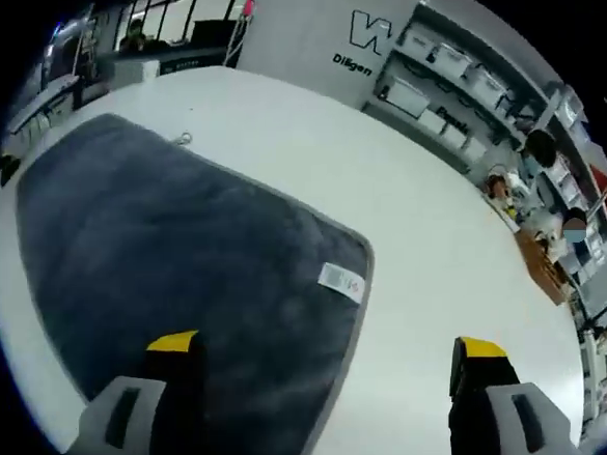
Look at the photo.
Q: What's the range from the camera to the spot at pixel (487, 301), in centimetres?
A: 27.5 centimetres.
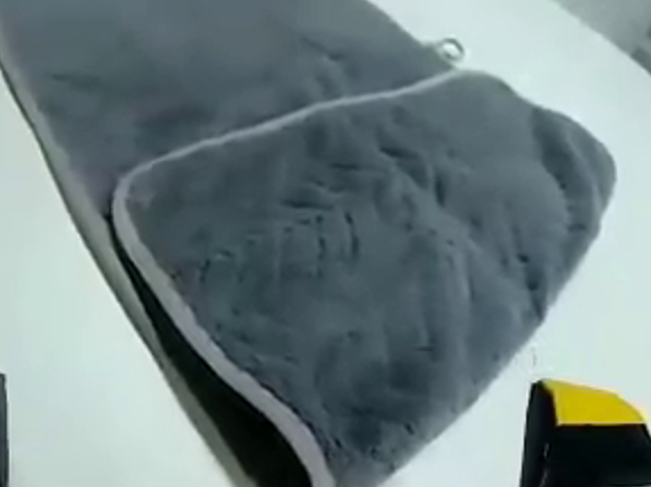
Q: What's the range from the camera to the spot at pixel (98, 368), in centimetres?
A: 14.4 centimetres.
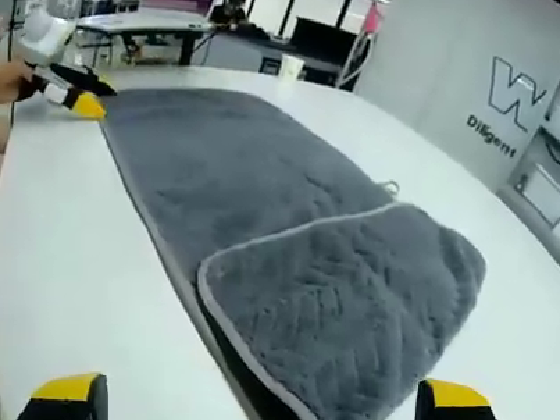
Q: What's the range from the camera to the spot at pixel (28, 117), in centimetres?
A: 30.1 centimetres.
